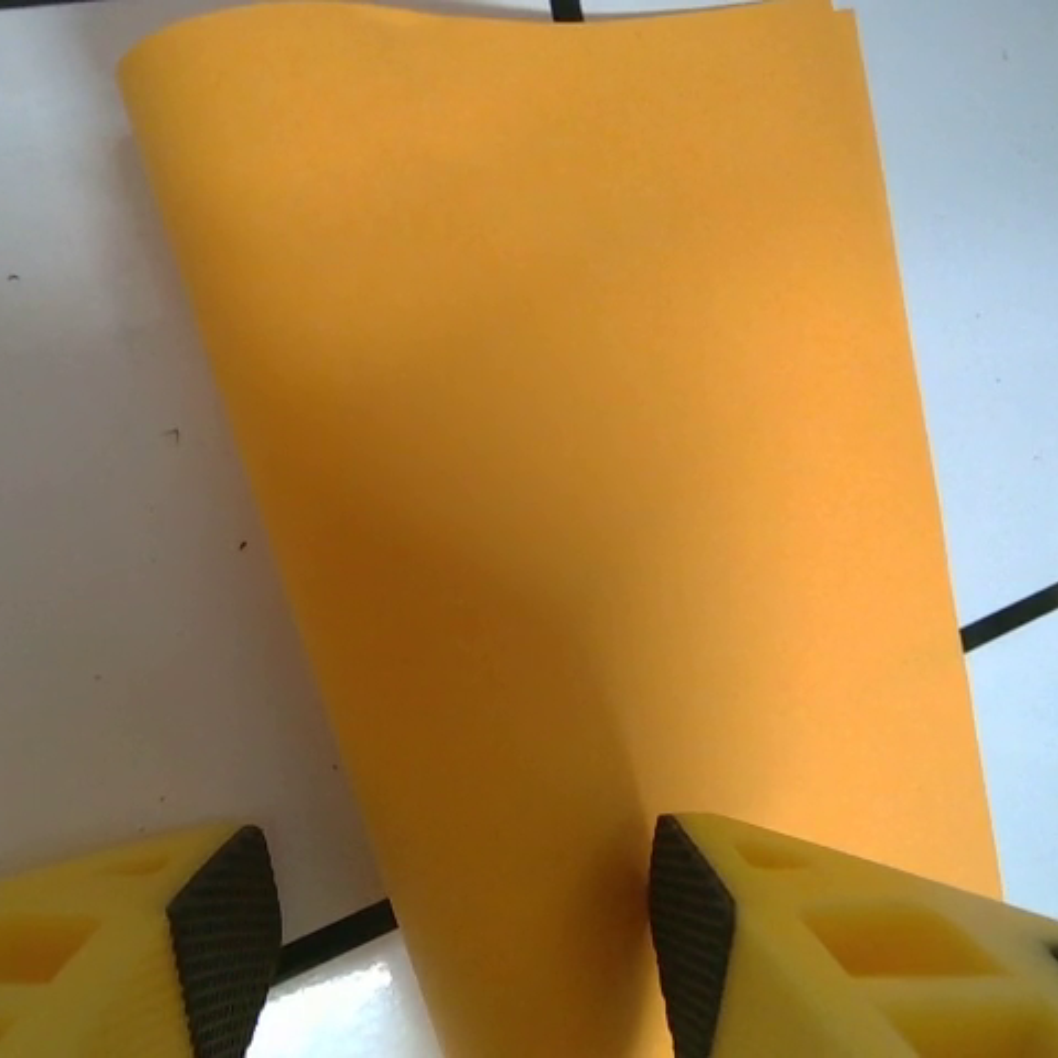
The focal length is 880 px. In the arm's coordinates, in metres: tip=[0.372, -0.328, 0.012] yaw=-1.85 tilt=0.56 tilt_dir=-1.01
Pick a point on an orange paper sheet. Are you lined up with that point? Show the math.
Orange paper sheet: pixel (545, 292)
Going straight down, the gripper lands at: (454, 851)
Error right in the image ≈ 0.011 m
Error up in the image ≈ 0.060 m
Image right, in the arm's axes = (cos(yaw), sin(yaw)) = (cos(-1.85), sin(-1.85)) = (-0.276, -0.961)
Image up, in the arm's axes = (-sin(yaw), cos(yaw)) = (0.961, -0.276)
Move = error right × image right + error up × image up = 0.011 × (-0.276, -0.961) + 0.060 × (0.961, -0.276) = (0.055, -0.027) m
Goal = tip + move = (0.372, -0.328) + (0.055, -0.027) = (0.427, -0.355) m
Distance to move = √(0.055² + (-0.027)²) = 0.061 m
Lined up (within 0.02 m)? 0.061 ≥ 0.02, so no
